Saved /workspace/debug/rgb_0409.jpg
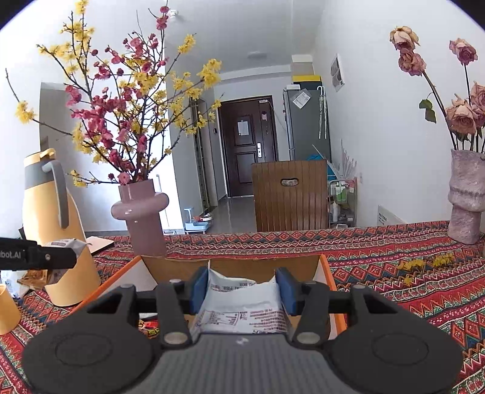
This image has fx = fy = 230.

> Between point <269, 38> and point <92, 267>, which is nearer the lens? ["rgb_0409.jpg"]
point <92, 267>
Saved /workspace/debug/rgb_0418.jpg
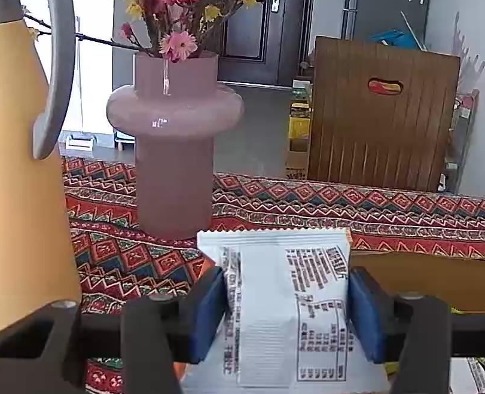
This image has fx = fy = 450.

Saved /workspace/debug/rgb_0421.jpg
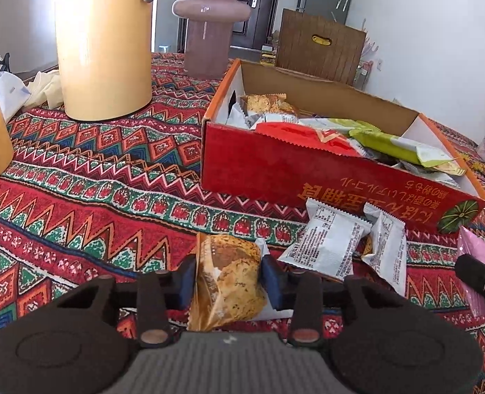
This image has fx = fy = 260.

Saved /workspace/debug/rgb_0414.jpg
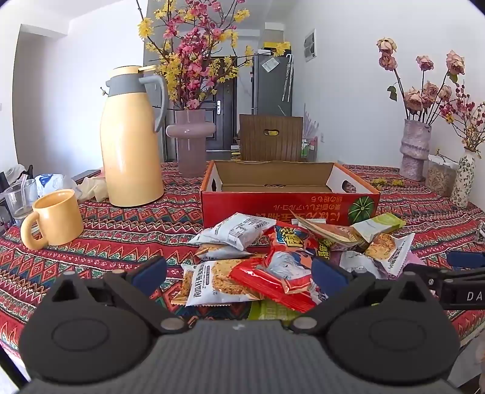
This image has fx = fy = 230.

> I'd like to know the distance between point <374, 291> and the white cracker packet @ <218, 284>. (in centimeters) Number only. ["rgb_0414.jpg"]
17
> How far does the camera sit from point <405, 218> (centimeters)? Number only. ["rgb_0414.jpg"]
42
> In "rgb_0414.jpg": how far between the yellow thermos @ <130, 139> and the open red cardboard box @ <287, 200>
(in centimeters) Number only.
33
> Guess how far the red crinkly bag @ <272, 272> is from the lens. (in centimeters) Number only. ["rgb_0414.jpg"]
20
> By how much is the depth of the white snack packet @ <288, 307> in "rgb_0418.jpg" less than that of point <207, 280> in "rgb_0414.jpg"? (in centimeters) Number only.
10
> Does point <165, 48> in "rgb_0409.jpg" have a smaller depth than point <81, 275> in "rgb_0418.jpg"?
no
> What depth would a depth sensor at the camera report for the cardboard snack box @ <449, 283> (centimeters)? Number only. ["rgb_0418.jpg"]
37
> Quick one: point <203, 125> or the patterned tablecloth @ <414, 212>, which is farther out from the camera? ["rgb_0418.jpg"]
patterned tablecloth @ <414, 212>
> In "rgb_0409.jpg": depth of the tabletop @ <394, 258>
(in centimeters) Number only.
40
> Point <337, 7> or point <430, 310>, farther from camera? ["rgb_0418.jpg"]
point <337, 7>
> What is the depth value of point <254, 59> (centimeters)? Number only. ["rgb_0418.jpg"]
463
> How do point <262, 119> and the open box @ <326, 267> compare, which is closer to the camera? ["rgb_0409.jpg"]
open box @ <326, 267>
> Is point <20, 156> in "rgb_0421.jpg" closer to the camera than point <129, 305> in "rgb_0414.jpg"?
no
